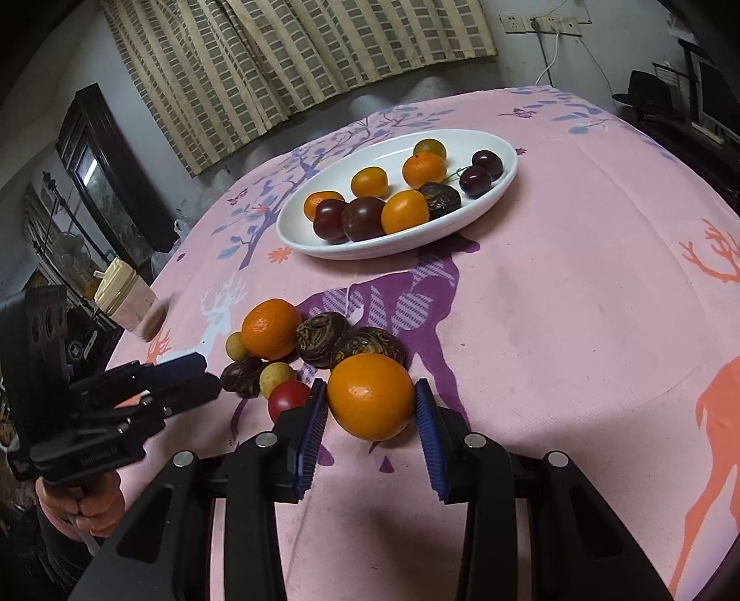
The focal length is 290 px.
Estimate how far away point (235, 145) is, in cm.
97.9
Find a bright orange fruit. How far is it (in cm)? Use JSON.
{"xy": [371, 397], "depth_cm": 10.5}
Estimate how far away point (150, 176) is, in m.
1.134
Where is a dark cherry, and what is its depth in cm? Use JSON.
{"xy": [360, 217], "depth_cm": 20.8}
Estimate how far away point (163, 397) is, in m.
0.123
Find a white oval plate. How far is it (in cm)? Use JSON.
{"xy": [389, 155], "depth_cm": 33.9}
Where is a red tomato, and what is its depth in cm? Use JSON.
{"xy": [289, 395], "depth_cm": 14.4}
